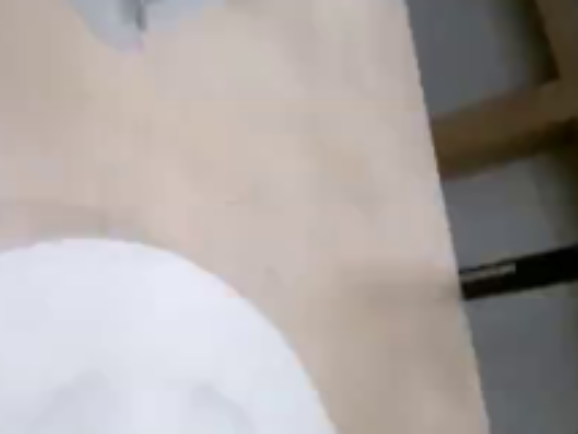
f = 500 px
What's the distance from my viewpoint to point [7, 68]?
12.9 cm.
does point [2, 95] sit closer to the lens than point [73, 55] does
Yes.
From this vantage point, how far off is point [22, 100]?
13.0 cm.
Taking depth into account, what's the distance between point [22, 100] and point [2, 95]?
0.5 cm.
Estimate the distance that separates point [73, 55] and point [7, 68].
2.2 cm.
